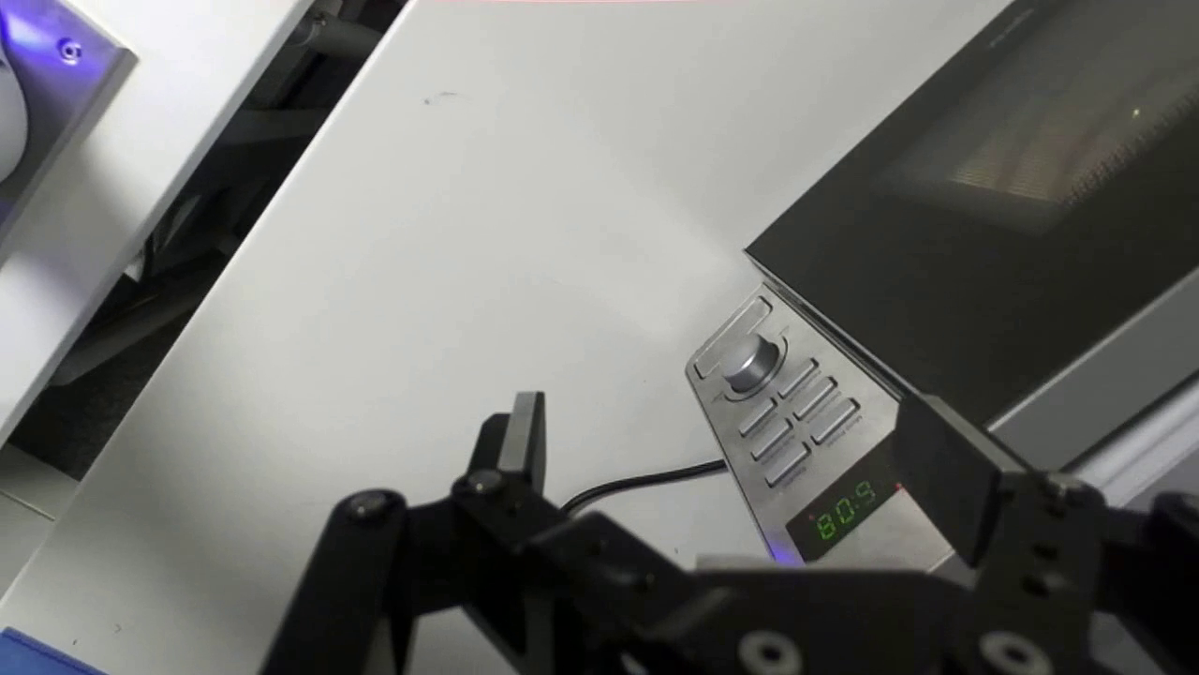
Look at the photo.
Looking at the round metallic knob at (751, 357) and the microwave at (976, 265), the camera sits closer to the microwave.
